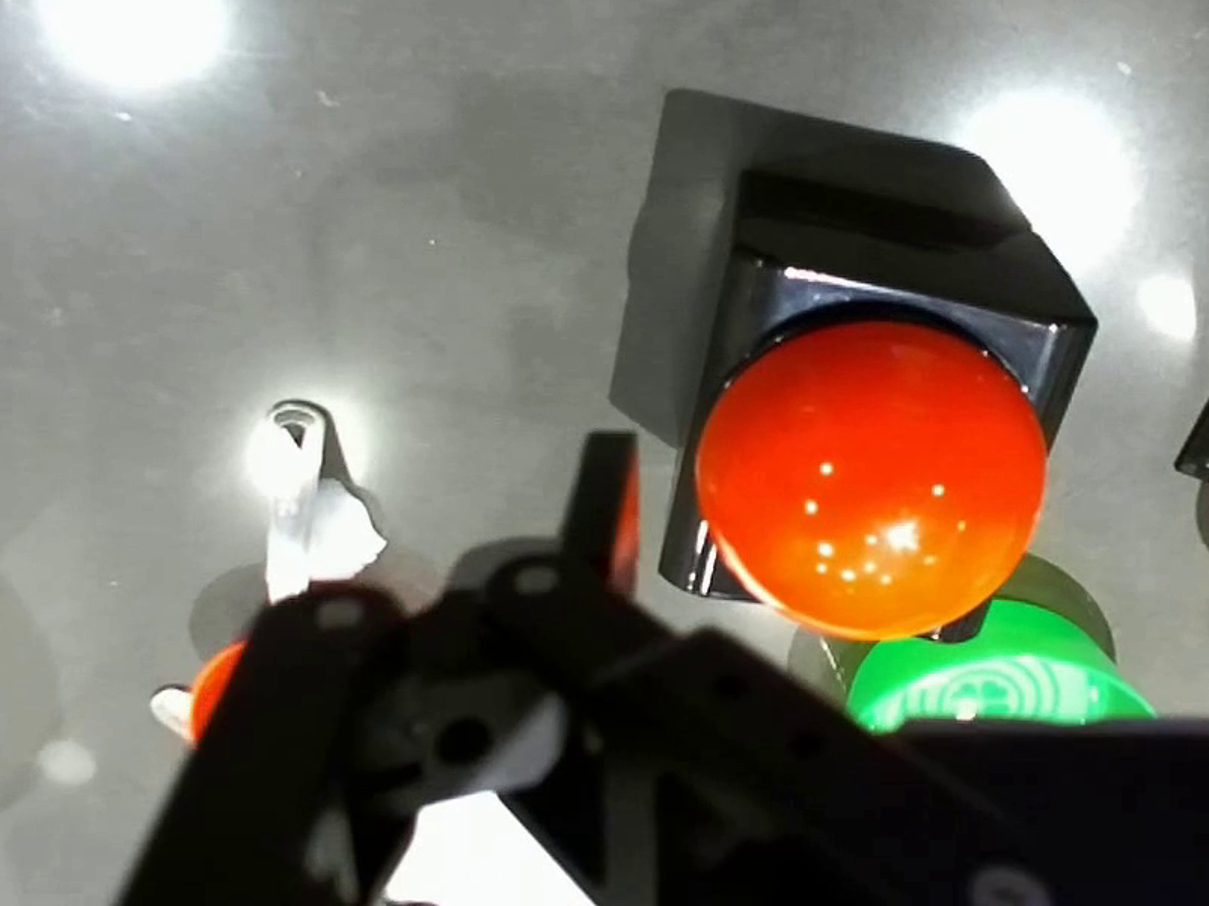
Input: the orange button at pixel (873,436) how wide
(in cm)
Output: 8.5
